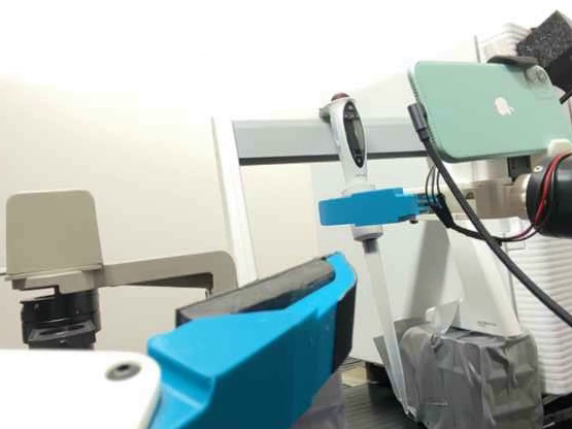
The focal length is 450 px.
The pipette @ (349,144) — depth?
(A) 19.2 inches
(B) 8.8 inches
A
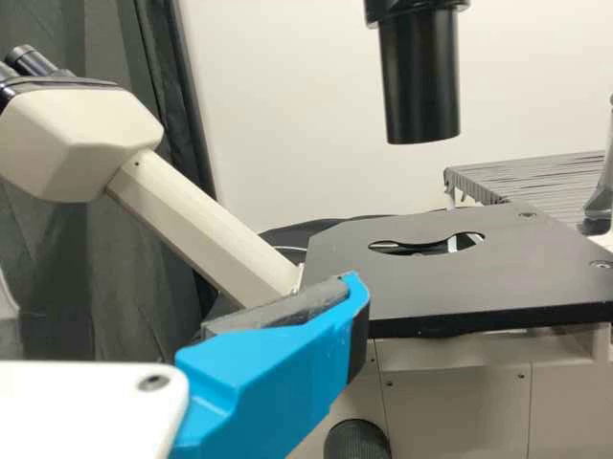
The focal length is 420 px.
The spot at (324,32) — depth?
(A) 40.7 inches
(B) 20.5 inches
A
